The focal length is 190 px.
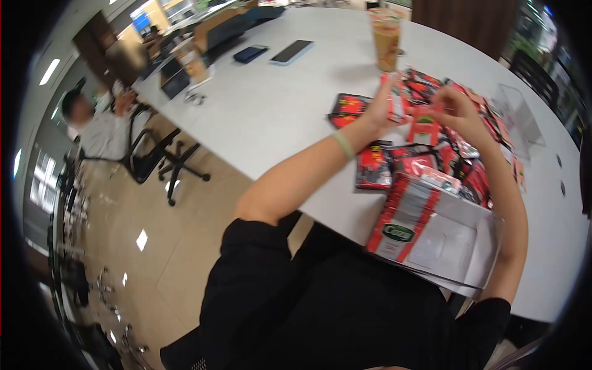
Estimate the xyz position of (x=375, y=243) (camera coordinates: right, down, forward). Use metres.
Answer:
(0.097, 0.100, 0.237)

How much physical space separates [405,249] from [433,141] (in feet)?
0.582

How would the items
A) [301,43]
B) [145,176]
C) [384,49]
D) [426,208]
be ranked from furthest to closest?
[145,176], [301,43], [384,49], [426,208]

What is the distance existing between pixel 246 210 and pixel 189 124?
379mm

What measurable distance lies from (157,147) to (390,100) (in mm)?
1141

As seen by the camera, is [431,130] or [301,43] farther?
[301,43]

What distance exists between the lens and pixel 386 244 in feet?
0.761

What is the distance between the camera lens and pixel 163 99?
53.7cm

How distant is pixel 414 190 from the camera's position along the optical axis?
0.210m

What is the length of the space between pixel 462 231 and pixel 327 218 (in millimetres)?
244

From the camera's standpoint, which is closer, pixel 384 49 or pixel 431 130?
pixel 431 130

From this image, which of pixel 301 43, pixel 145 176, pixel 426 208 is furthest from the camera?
pixel 145 176

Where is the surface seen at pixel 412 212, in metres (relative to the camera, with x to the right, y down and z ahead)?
(0.136, 0.052, 0.210)

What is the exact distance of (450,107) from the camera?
23.6cm

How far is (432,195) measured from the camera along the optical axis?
202mm

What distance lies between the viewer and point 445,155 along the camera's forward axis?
0.928 ft

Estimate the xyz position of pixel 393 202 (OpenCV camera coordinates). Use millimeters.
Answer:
(111, 39, 220)

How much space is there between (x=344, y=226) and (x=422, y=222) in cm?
11.8

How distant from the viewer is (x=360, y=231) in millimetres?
269

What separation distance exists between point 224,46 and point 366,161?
2.835ft

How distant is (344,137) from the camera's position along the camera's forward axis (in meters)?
0.287

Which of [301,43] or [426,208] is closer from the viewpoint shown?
[426,208]

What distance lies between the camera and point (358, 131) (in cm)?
28.6
